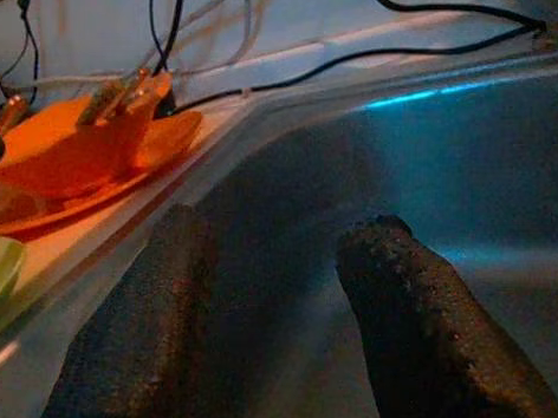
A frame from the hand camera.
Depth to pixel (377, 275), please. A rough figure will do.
9cm from the camera.
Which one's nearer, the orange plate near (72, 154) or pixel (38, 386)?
Pretty sure it's pixel (38, 386).
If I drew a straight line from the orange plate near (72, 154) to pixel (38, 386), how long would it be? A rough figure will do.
Somewhere around 19cm.
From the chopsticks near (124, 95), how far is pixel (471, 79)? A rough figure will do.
Looks like 26cm.
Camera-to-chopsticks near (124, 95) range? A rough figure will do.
It's about 31cm away.
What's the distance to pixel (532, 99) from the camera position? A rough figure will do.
34cm from the camera.
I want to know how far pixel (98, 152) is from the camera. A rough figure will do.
That's 35cm.
